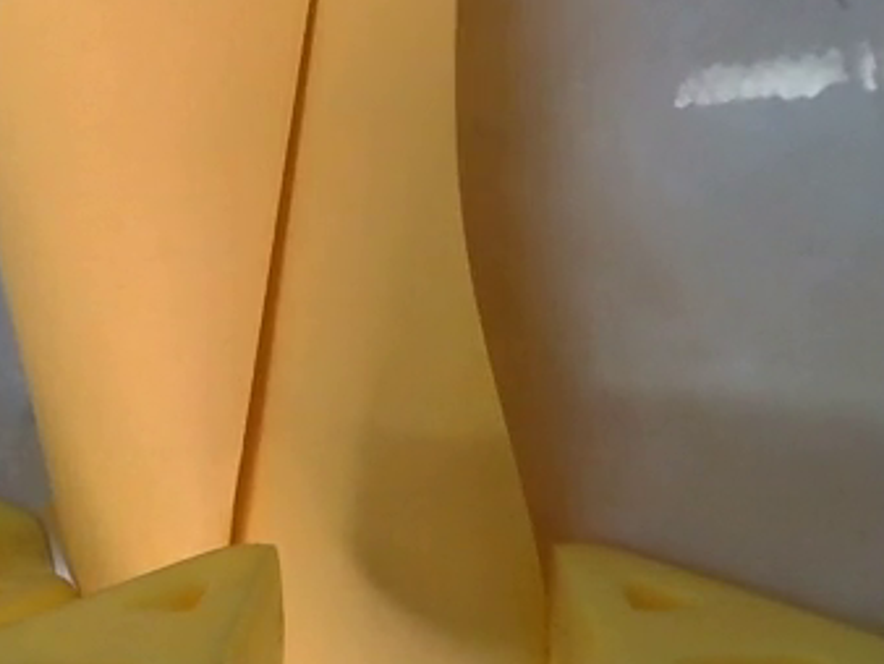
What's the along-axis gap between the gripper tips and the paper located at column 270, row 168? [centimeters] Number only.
2.0
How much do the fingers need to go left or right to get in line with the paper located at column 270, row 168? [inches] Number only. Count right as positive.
-0.5
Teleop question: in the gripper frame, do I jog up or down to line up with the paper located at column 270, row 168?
up
